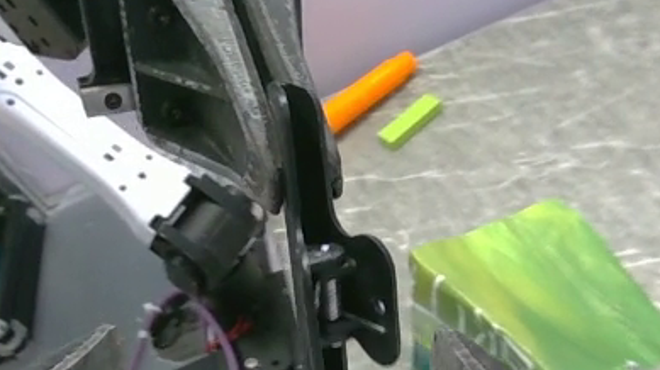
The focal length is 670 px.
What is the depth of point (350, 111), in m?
0.75
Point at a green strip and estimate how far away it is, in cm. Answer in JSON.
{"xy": [409, 117], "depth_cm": 72.6}
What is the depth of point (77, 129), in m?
0.53
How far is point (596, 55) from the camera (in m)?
0.70
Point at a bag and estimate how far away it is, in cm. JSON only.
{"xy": [542, 294], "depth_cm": 35.9}
